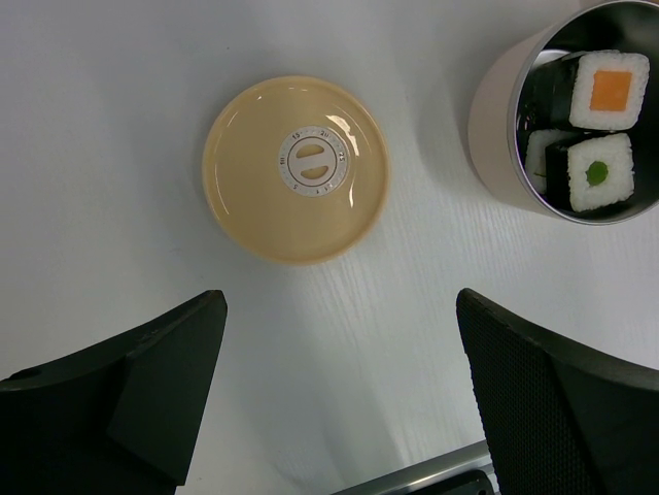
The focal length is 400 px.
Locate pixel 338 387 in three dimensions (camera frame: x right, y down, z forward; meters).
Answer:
(0.003, 0.102, 0.296)

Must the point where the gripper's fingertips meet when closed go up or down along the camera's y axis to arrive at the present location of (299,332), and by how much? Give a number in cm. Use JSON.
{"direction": "down", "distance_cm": 4.0}

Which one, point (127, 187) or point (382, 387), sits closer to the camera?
point (127, 187)

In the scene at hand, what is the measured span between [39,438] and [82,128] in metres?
0.230

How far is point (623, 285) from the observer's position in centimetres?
30.6

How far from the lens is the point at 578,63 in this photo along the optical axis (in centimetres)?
21.7

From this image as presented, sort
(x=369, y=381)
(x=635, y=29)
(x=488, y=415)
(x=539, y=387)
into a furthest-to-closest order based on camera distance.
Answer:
1. (x=369, y=381)
2. (x=635, y=29)
3. (x=488, y=415)
4. (x=539, y=387)

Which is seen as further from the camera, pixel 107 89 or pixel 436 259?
pixel 436 259

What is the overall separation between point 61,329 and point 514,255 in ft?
1.037

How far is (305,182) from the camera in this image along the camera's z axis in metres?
0.253

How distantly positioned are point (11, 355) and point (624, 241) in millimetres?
439

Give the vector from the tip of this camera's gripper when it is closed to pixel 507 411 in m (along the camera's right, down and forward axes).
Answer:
(0.044, 0.023, -0.046)

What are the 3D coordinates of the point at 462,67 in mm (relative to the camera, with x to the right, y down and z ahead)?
(82, -116, 257)

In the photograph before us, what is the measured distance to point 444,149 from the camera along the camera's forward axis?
267 millimetres

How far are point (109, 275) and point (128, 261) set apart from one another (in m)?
0.016

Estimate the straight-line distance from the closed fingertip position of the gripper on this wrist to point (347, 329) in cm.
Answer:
14.4

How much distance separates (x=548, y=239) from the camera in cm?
29.0

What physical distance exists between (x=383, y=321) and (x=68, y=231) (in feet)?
0.708

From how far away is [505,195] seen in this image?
260 mm

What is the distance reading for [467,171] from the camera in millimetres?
272

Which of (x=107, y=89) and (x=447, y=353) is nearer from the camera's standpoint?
(x=107, y=89)

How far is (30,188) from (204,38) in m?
0.140

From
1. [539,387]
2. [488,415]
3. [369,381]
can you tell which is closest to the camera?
[539,387]

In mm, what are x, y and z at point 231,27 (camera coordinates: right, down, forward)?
(-61, -131, 236)

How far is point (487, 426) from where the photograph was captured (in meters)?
0.118

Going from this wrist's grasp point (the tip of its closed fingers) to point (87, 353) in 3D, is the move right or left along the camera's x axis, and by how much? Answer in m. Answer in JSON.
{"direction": "left", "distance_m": 0.057}

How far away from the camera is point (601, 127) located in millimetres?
224
